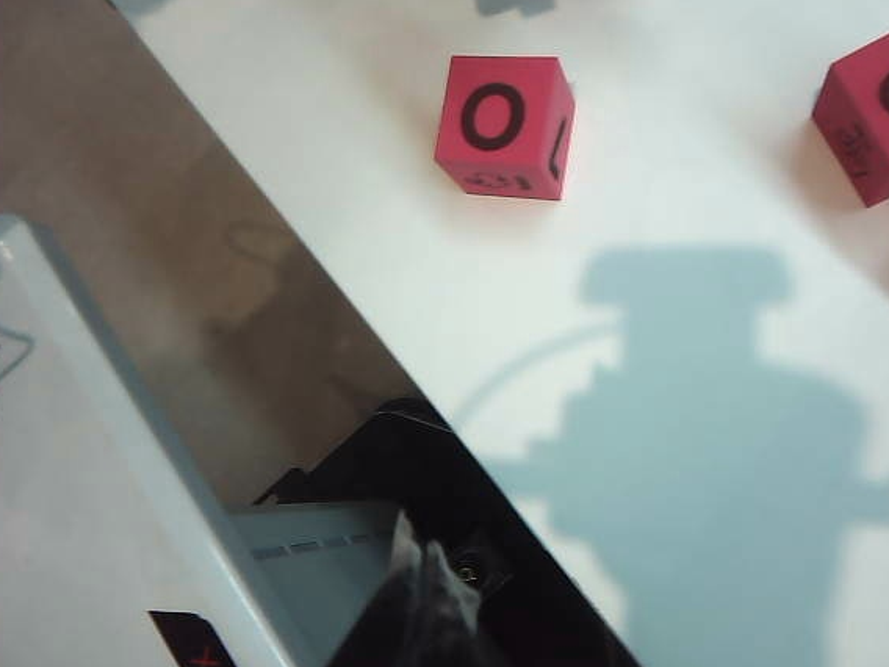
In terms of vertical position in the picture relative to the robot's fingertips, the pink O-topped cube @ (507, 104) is further up.
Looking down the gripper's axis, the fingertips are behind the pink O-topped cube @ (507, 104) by 250 mm.
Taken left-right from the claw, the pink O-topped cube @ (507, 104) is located 13 mm right.
